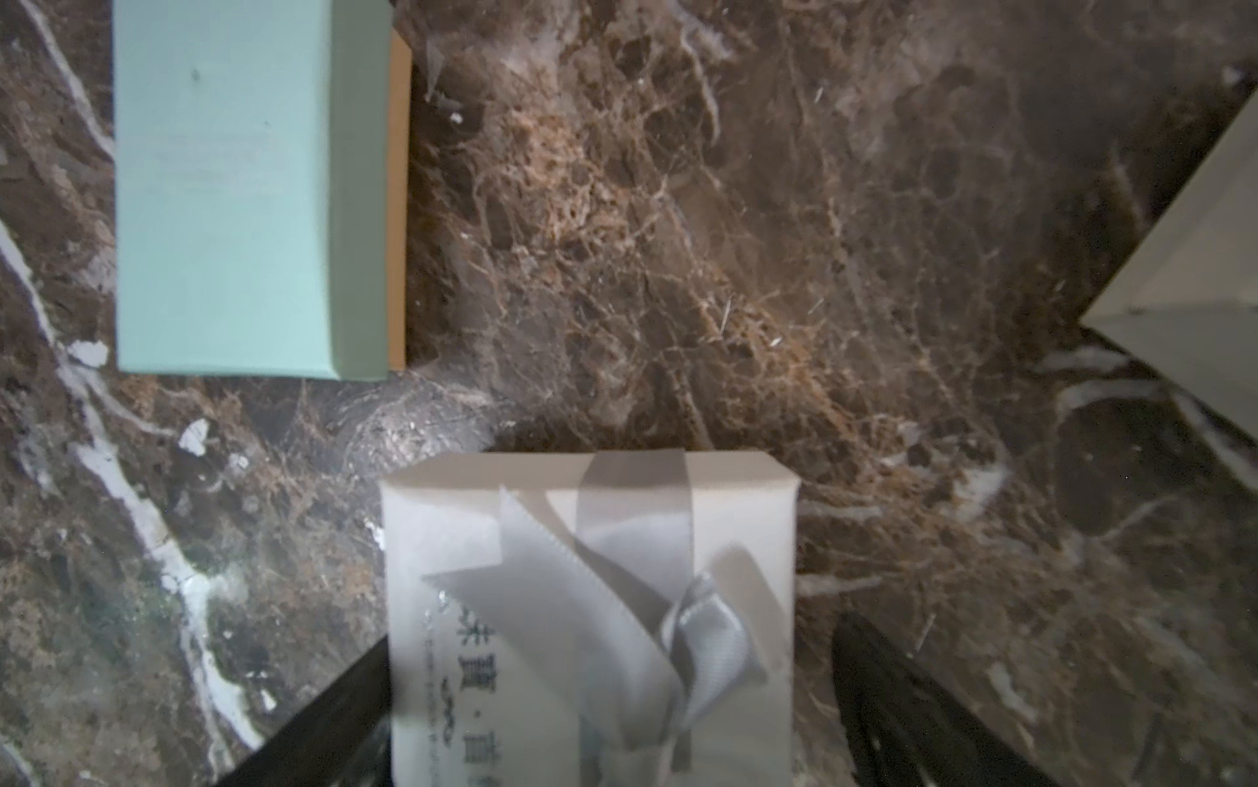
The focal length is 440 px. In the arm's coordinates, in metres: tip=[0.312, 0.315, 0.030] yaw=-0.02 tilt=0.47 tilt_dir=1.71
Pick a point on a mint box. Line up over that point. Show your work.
Mint box: pixel (225, 190)
Going straight down, the gripper lands at: (629, 642)
Gap right in the image ~ -0.081 m
Gap up in the image ~ 0.086 m
Image right, in the arm's axes = (cos(yaw), sin(yaw)) = (cos(-0.02), sin(-0.02)) = (1.000, -0.020)
Image up, in the arm's axes = (-sin(yaw), cos(yaw)) = (0.020, 1.000)
Move = gap right * image right + gap up * image up = -0.081 * (1.000, -0.020) + 0.086 * (0.020, 1.000) = (-0.079, 0.088) m
Goal = tip + move = (0.312, 0.315) + (-0.079, 0.088) = (0.233, 0.403) m
Length of the move = sqrt((-0.079)**2 + 0.088**2) = 0.118 m
Already lined up (within 0.02 m)? 0.118 >= 0.02, so no
